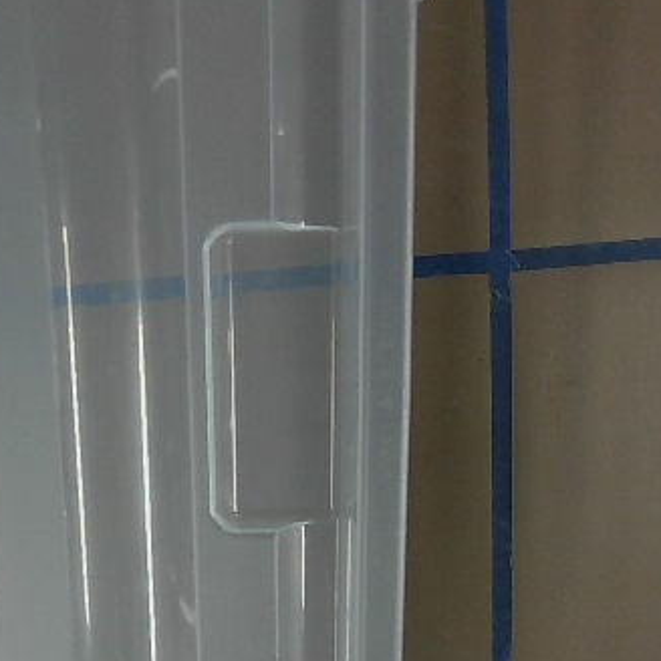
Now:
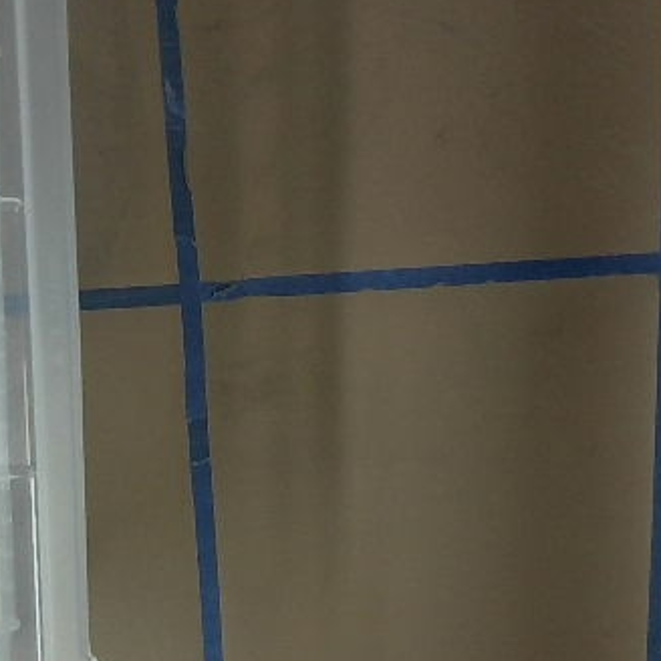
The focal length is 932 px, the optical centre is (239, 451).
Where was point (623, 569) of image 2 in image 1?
[465, 580]
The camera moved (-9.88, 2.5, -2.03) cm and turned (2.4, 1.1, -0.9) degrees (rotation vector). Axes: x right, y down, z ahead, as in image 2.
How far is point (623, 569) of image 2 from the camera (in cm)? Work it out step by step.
Same point in image 1: (465, 580)
Lens distortion: small
With the camera's turn undone = (465, 580) rotated by (-2.4, -1.1, 0.9) degrees = (445, 623)
Disparity in x = 445 − 623 = -178 px
Pixels from centre = 445 − 239 = 206 px
Depth = (focal length × move right − pixels from centre × move ahead) ÷ disparity = (932 × (-9.88) − 206 × (-2.03)) ÷ (-178) = (-9208.16 − (-418.18)) ÷ (-178) = -8789.98 ÷ (-178) = 49.4 cm
